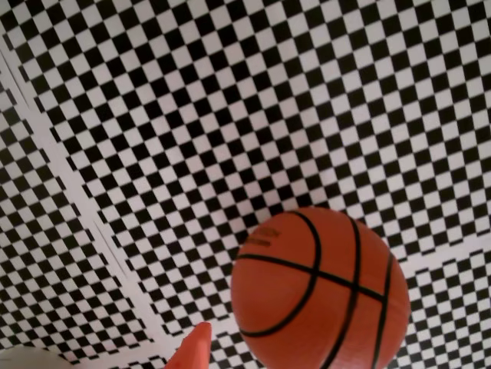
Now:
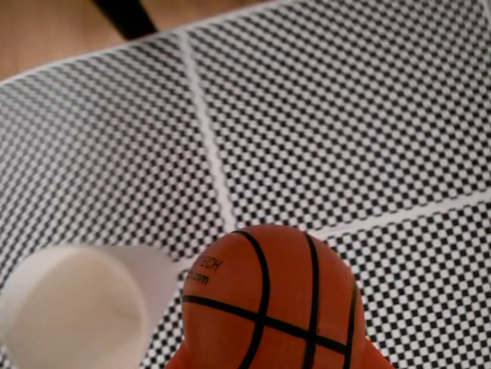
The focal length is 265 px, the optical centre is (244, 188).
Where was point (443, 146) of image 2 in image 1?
out of view
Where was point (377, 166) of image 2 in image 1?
[407, 197]
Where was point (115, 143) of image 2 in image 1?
out of view
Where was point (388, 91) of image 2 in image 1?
[439, 35]
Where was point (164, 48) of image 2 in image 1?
out of view
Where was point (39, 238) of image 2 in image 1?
out of view
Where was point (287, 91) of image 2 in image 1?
[213, 64]
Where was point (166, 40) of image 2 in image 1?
out of view
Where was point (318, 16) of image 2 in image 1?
out of view
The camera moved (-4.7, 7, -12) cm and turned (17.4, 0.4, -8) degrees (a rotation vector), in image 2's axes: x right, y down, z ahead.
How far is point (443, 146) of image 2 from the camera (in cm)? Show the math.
Same point in image 1: out of view, so can't triangulate
Depth by eye ≈ 23.0 cm
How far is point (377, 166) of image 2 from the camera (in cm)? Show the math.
Same point in image 1: (407, 197)
Lens distortion: small
With the camera's turn undone = (407, 197) rotated by (-17.4, -0.4, 8) degrees = (407, 305)
Parallax in y = 305 - 166 = 139 px
Pixels from centre = 305 - 188 = 117 px
Depth = (focal length × move down - pixels from centre × move ahead) / parallax = (265 × 7 - 117 × (-12)) / 139 = (1855 - (-1404)) / 139 = 3259 / 139 = 23.4 cm
